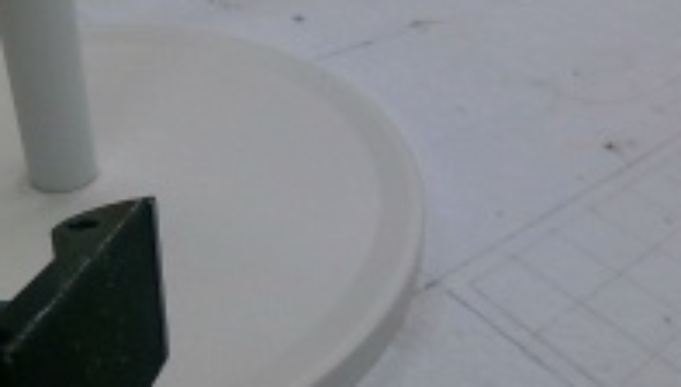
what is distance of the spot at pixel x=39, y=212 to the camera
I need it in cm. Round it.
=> 20cm
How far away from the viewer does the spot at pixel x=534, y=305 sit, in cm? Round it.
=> 20cm
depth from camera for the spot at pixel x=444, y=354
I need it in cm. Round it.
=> 19cm
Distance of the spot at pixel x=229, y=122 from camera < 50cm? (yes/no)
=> yes
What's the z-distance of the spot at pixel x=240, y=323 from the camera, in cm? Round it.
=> 18cm
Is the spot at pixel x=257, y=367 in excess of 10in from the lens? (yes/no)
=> no
